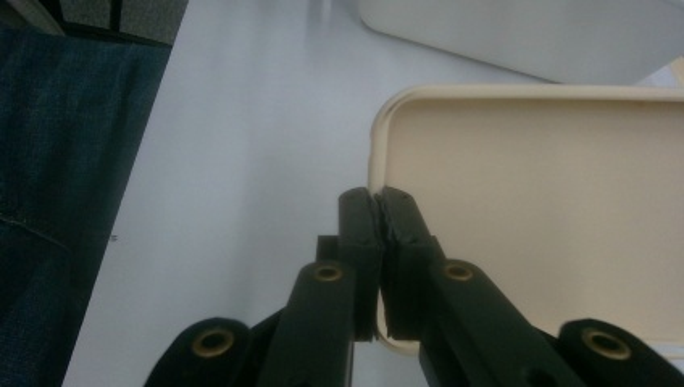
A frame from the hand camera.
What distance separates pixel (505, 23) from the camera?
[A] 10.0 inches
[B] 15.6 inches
A
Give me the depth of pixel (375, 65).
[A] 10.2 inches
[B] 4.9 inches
A
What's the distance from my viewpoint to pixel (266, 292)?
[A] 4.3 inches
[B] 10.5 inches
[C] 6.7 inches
C
